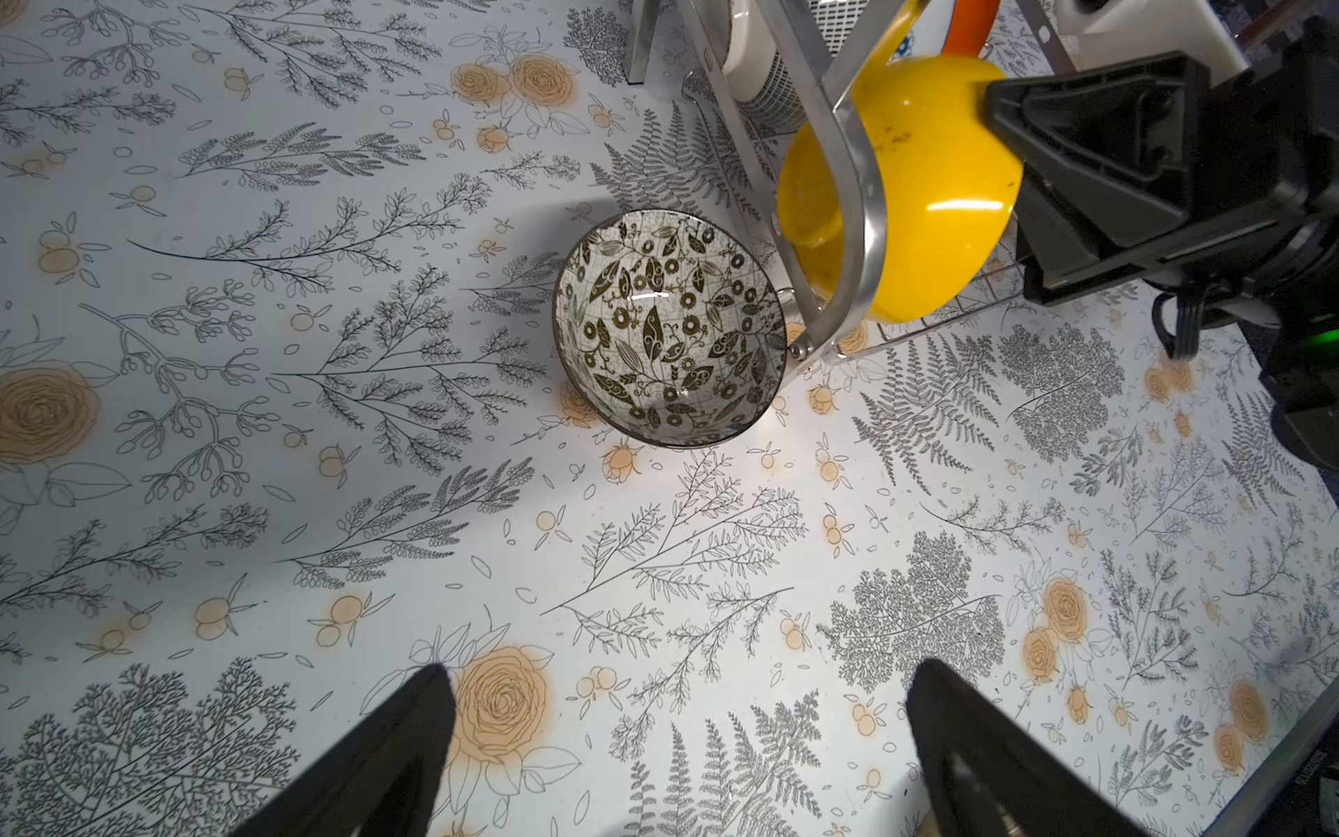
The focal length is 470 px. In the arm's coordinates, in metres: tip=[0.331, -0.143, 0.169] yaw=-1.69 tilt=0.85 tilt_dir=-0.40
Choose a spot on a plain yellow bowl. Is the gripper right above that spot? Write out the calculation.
Plain yellow bowl: at (936, 190)
Going straight down, the gripper lands at: (585, 629)
Offset right in the image ≈ 0.103 m
Offset up in the image ≈ 0.147 m
Image right, in the arm's axes = (cos(yaw), sin(yaw)) = (cos(-1.69), sin(-1.69)) = (-0.119, -0.993)
Image up, in the arm's axes = (-sin(yaw), cos(yaw)) = (0.993, -0.119)
Move = offset right * image right + offset up * image up = 0.103 * (-0.119, -0.993) + 0.147 * (0.993, -0.119) = (0.134, -0.120) m
Goal = tip + move = (0.331, -0.143) + (0.134, -0.120) = (0.465, -0.263) m
Length of the move = sqrt(0.134^2 + (-0.120)^2) = 0.180 m
Lined up (within 0.02 m)? 0.180 >= 0.02, so no
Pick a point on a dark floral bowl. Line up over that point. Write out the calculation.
Dark floral bowl: at (671, 329)
Going straight down, the gripper lands at: (585, 629)
Offset right in the image ≈ 0.039 m
Offset up in the image ≈ 0.153 m
Image right, in the arm's axes = (cos(yaw), sin(yaw)) = (cos(-1.69), sin(-1.69)) = (-0.119, -0.993)
Image up, in the arm's axes = (-sin(yaw), cos(yaw)) = (0.993, -0.119)
Move = offset right * image right + offset up * image up = 0.039 * (-0.119, -0.993) + 0.153 * (0.993, -0.119) = (0.147, -0.057) m
Goal = tip + move = (0.331, -0.143) + (0.147, -0.057) = (0.478, -0.200) m
Length of the move = sqrt(0.147^2 + (-0.057)^2) = 0.158 m
Already lined up (within 0.02 m)? 0.158 >= 0.02, so no
